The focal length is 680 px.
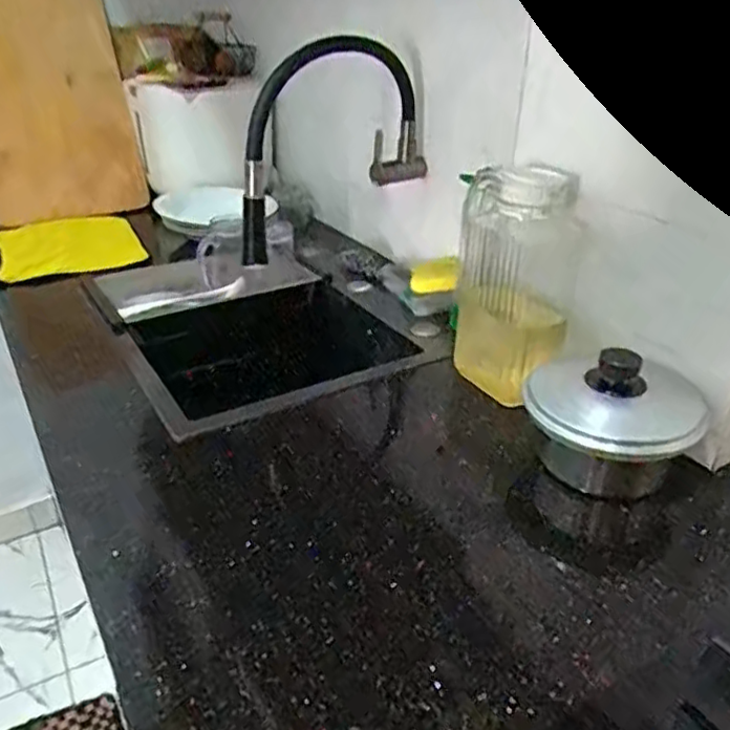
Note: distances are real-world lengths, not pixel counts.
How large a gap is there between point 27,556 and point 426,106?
147.9 cm

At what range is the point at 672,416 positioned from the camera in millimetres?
634

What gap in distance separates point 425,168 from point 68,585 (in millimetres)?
1422

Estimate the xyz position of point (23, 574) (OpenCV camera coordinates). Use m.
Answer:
(-0.869, 0.533, 1.723)

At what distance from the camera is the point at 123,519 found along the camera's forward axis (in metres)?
0.622

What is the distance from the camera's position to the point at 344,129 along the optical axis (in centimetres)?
126.7

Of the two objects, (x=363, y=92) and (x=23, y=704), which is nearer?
(x=363, y=92)

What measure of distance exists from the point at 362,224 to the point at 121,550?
74.8cm

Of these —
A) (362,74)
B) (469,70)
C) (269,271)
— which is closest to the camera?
(469,70)

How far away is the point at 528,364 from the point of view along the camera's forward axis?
30.18 inches

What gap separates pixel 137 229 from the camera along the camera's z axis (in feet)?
4.561

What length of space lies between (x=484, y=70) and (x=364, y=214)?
32.6cm

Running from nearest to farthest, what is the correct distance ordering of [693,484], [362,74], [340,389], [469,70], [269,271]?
1. [693,484]
2. [340,389]
3. [469,70]
4. [269,271]
5. [362,74]

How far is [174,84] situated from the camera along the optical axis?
1265 millimetres

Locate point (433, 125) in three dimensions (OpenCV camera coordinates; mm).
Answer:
(100, -350, 989)

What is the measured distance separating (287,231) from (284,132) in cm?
36.9

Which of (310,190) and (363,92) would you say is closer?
(363,92)

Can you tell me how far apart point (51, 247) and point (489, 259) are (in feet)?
2.763

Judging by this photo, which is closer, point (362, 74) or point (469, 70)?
point (469, 70)

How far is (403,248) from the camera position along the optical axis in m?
1.133

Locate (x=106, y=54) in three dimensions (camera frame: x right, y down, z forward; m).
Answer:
(-0.509, -0.612, 1.331)

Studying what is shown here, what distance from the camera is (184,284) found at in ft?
3.967

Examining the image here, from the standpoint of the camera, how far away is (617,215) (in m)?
0.800
